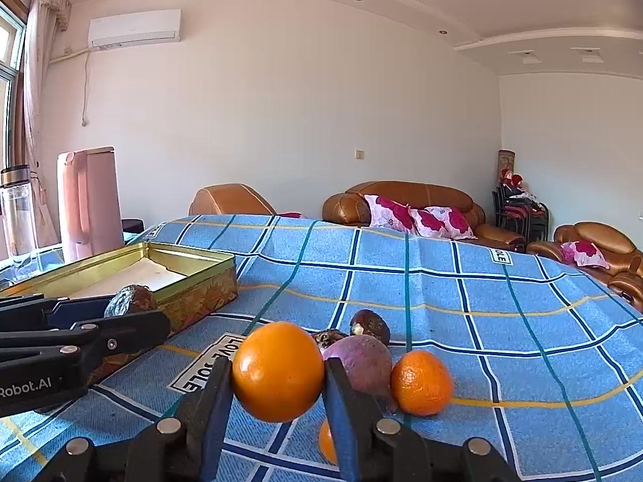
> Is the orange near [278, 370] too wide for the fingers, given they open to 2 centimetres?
Yes.
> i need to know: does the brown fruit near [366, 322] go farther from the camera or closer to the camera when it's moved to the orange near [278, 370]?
Closer.
